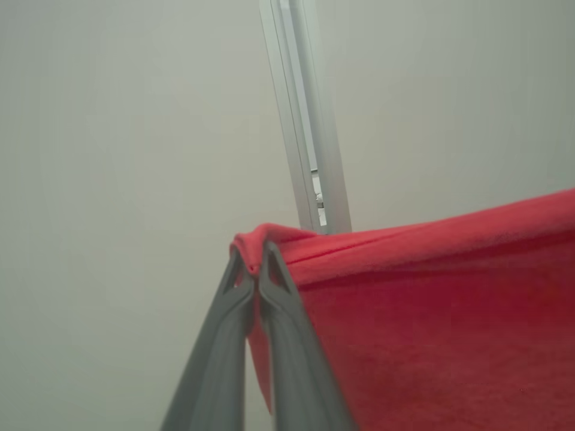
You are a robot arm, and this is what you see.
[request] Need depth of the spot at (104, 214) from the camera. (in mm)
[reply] 407 mm from the camera.
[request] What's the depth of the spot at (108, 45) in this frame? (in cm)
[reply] Roughly 39.4 cm.
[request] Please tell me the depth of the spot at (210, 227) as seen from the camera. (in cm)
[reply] 42.9 cm.
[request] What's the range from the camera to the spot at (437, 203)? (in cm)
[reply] Depth: 46.9 cm.
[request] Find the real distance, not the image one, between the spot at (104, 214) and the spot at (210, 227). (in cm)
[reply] About 15.5 cm apart.
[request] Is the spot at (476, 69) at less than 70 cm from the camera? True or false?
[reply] true
